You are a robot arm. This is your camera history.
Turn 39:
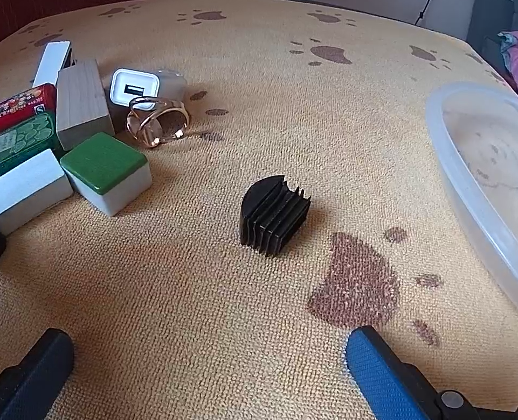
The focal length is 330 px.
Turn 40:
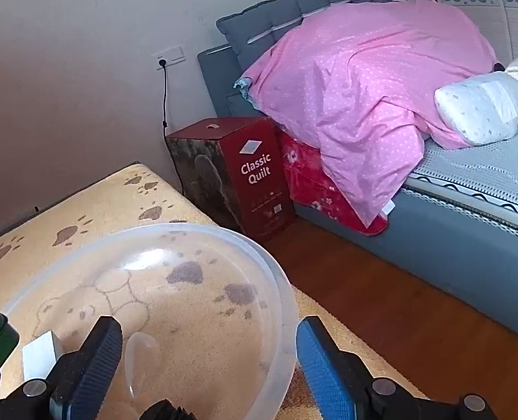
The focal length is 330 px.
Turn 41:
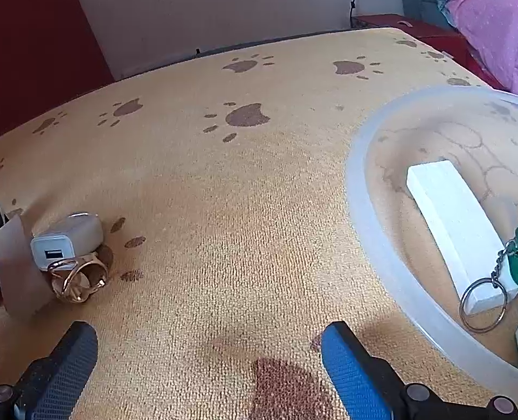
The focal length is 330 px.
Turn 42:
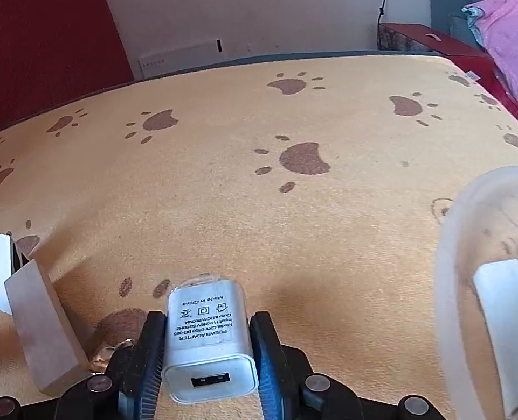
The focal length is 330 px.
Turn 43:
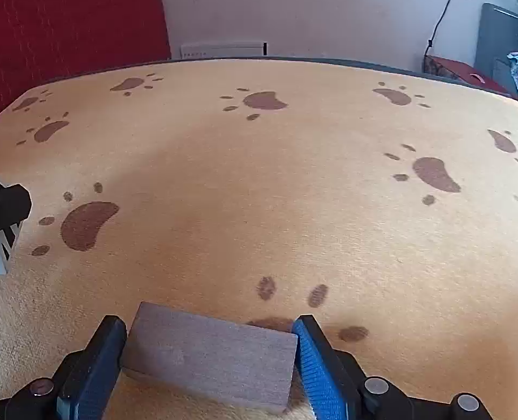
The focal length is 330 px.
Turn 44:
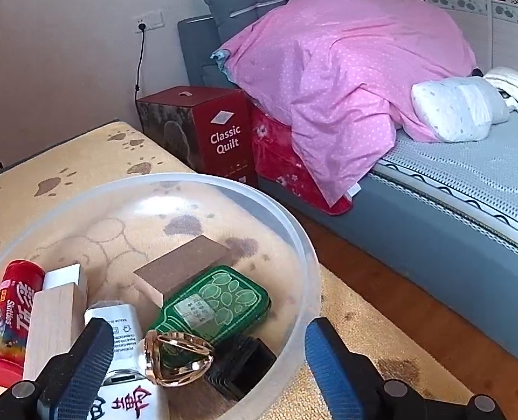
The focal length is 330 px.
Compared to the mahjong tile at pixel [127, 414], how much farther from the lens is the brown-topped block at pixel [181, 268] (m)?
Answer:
0.078 meters.
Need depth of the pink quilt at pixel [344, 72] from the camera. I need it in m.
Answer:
0.981 meters.
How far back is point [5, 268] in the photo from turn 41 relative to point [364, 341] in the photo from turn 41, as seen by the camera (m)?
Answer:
0.031 meters.
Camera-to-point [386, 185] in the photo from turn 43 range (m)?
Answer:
0.212 meters.
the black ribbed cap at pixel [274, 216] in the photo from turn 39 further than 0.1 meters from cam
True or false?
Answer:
True.
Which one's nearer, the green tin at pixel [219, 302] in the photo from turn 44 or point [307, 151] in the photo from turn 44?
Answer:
The green tin at pixel [219, 302] in the photo from turn 44.
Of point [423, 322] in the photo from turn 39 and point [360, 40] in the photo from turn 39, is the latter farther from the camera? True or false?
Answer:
True.
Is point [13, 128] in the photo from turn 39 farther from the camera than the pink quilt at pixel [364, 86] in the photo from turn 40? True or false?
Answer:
False.
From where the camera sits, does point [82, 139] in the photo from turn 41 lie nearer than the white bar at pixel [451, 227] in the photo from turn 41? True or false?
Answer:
False.
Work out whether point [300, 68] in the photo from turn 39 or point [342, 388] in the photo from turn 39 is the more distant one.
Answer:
Point [300, 68] in the photo from turn 39.
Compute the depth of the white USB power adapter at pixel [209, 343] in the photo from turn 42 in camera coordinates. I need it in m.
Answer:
0.093 meters.
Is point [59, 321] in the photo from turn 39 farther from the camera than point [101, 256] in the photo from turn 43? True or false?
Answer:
False.
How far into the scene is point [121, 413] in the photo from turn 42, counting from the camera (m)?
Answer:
0.063 meters.
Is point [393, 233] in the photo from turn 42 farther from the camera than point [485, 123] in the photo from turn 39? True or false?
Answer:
False.
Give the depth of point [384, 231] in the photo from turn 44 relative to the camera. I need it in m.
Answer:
1.075 meters.
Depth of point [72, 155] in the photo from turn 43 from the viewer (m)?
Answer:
0.246 meters.
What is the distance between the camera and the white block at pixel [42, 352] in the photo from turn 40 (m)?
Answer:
0.172 meters.
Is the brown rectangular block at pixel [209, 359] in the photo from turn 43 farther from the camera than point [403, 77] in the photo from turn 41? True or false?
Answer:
False.
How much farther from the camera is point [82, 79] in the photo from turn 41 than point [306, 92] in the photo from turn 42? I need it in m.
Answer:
0.758 meters.
